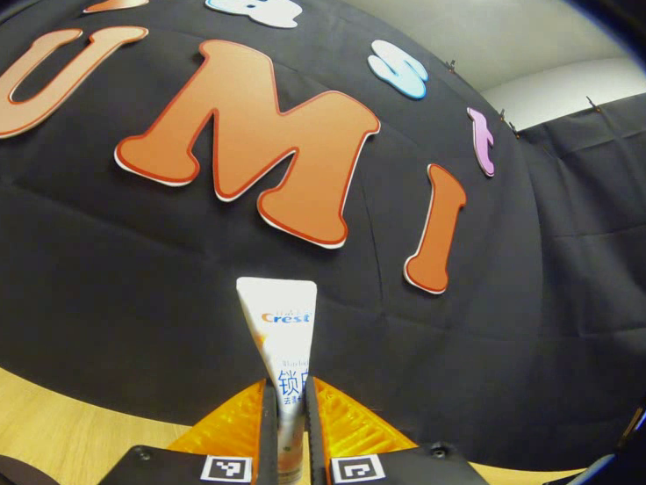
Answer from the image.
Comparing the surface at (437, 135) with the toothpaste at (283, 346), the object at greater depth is the surface at (437, 135).
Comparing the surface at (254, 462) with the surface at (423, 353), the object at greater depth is the surface at (423, 353).
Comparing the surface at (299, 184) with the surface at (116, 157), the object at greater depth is the surface at (299, 184).
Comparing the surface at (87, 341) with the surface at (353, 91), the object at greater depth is the surface at (353, 91).
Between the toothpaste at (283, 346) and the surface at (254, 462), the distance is 7cm.
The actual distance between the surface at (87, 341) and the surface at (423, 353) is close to 65cm.
